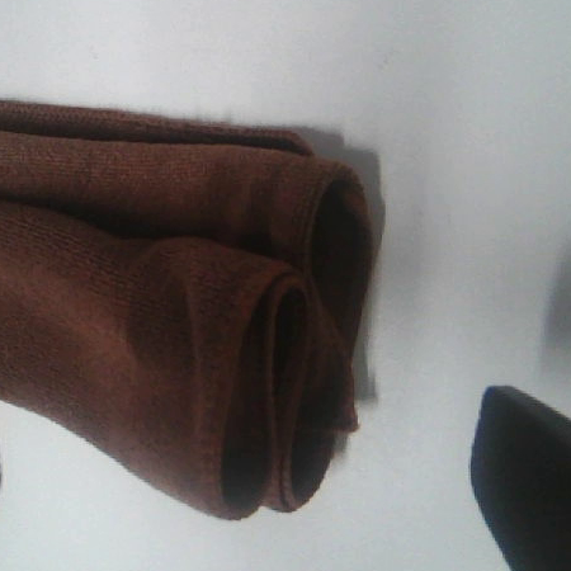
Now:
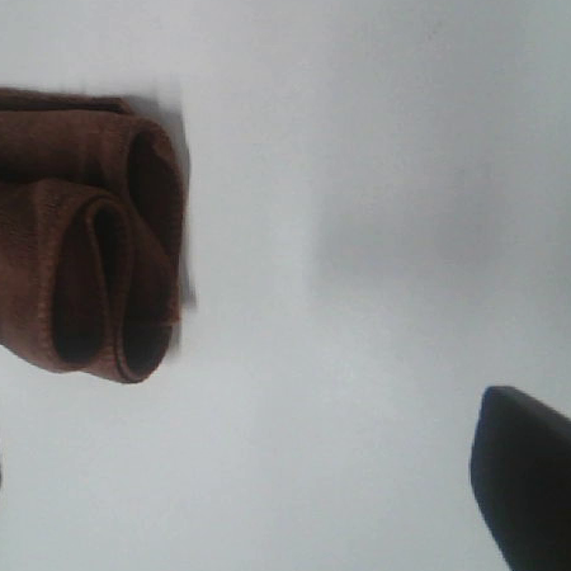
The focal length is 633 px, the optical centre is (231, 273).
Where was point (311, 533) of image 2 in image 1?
out of view
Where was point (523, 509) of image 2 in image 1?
on the gripper
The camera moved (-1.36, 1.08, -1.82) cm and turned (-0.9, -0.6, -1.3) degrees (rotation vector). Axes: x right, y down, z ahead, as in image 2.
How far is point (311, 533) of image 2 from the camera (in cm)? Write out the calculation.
Same point in image 1: out of view, so can't triangulate
Estimated depth ≈ 22.2 cm
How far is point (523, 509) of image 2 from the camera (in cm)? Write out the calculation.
Same point in image 1: it moves with the camera, so can't triangulate
Estimated depth ≈ 10.4 cm
